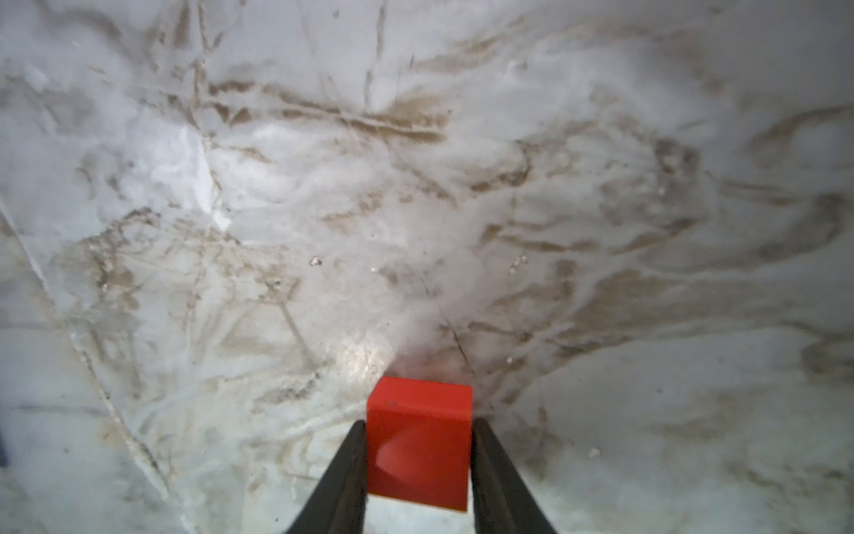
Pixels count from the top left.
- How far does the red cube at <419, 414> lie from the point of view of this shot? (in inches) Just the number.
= 3.3
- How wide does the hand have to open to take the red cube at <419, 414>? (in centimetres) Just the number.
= 2.9
